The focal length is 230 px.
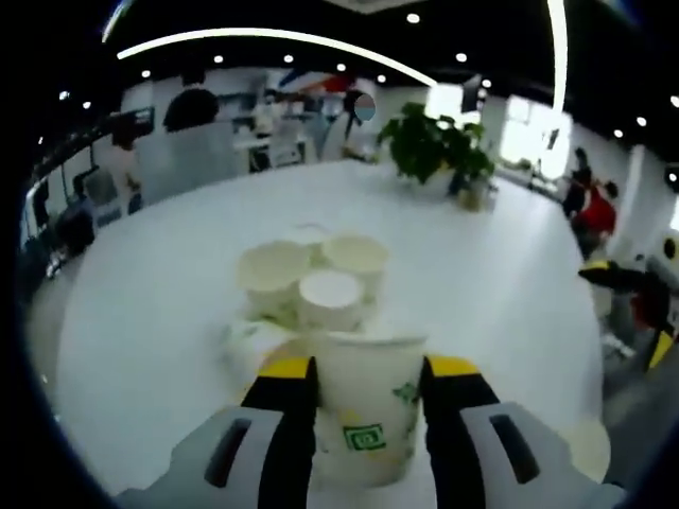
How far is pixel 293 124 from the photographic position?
7.838 feet

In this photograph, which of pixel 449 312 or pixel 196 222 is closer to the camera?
pixel 449 312

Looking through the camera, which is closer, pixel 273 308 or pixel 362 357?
pixel 362 357

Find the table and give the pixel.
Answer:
(159, 318)

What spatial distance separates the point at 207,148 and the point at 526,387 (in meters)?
1.106

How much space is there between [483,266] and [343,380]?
377 mm

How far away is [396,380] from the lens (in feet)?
0.299

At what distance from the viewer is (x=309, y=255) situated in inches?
8.54

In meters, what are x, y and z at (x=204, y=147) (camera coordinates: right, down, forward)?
(-0.625, -0.444, 0.643)

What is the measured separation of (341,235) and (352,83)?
659.6 centimetres

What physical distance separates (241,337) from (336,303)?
0.271ft

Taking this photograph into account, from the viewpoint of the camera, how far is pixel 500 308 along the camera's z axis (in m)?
0.292

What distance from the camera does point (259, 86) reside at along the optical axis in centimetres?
338.1

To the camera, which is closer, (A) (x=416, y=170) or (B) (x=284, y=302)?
(B) (x=284, y=302)

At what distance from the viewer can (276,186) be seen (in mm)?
694

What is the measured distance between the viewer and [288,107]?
3858 millimetres

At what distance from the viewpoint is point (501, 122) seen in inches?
151.23

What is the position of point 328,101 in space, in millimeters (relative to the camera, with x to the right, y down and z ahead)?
(-810, -3757, 4318)
